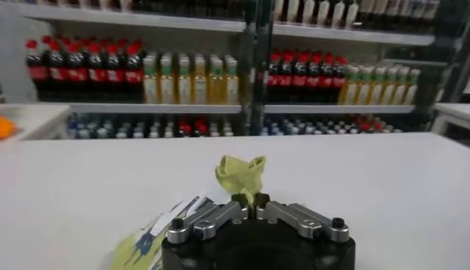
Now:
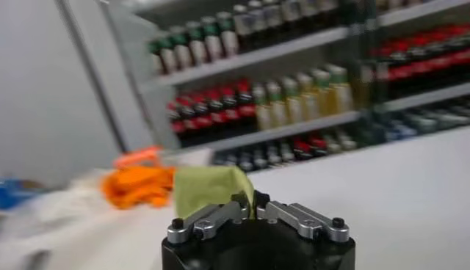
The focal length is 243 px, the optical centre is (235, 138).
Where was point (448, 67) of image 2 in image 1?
[317, 87]
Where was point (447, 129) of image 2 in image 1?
hidden
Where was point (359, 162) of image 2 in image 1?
[209, 147]
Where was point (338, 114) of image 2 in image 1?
[224, 104]
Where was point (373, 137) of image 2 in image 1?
[248, 133]
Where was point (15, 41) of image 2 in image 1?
out of view
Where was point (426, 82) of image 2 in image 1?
[300, 95]
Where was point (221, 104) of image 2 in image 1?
[100, 61]
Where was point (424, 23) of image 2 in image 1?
[313, 46]
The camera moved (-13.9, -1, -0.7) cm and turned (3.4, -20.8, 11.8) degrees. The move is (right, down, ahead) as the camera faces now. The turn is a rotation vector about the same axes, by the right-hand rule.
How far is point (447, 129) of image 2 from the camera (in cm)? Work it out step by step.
Match in image 1: hidden, so can't triangulate
Depth: about 106.7 cm
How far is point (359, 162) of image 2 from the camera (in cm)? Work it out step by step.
Match in image 1: (209, 147)
Lens distortion: small
Without the rotation = (209, 147) rotated by (-3.4, 20.8, -11.8) degrees = (302, 158)
Disparity in x = 302 - 359 = -57 px
Pixels from centre = 302 - 235 = 67 px
Depth = (focal length * move right - pixels from centre * move ahead) / disparity = (243 * (-13.9) - 67 * (-0.7)) / (-57) = (-3377.7 - (-46.9)) / (-57) = -3330.8 / (-57) = 58.4 cm
